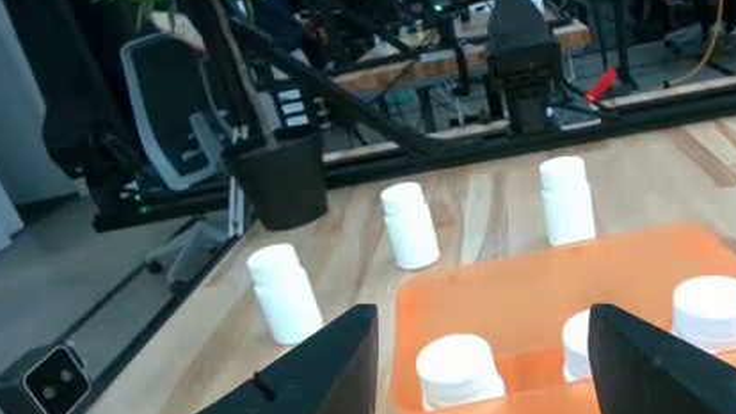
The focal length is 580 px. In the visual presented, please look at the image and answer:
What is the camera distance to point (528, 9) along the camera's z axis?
0.662 m

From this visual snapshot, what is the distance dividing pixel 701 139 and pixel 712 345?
457 millimetres

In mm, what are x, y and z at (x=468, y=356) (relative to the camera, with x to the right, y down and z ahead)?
(46, 68, 258)

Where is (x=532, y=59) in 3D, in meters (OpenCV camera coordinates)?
(0.197, -0.176, 0.678)

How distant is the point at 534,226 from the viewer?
52.6 cm

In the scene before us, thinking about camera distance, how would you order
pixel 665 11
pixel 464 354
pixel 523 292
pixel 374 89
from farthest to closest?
1. pixel 665 11
2. pixel 374 89
3. pixel 523 292
4. pixel 464 354

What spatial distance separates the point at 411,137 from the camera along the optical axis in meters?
0.771

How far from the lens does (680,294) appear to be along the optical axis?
255 mm

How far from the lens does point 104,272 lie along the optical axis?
10.565 feet

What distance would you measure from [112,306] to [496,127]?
7.793ft

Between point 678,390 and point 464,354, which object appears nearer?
point 678,390

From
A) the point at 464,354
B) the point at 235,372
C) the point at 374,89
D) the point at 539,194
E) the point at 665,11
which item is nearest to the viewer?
the point at 464,354

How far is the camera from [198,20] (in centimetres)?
66.7

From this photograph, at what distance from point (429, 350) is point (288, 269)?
195 mm

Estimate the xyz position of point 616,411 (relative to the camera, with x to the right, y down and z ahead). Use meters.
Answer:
(0.040, 0.033, 0.088)

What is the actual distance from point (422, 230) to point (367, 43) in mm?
1732

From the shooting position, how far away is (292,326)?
17.68 inches

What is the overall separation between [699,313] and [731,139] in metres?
0.446

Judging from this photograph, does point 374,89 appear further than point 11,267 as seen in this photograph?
No

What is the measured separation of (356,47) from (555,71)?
1.512 metres

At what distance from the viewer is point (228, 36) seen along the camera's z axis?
2.232ft

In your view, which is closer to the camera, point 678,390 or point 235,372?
point 678,390

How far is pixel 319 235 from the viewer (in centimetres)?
65.6
